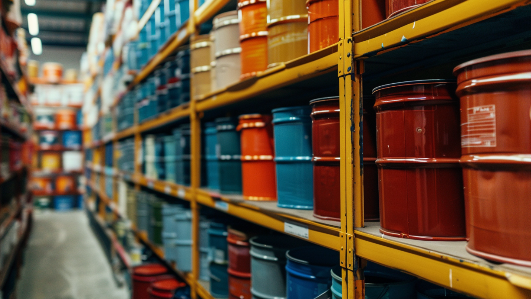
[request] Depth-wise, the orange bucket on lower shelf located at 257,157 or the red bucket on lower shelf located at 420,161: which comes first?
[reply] Of the two, the orange bucket on lower shelf located at 257,157 and the red bucket on lower shelf located at 420,161, the one nearest the camera is the red bucket on lower shelf.
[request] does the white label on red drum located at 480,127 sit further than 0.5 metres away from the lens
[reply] Yes
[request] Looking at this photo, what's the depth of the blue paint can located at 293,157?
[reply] From the lens, the blue paint can located at 293,157 is about 1.88 metres away.
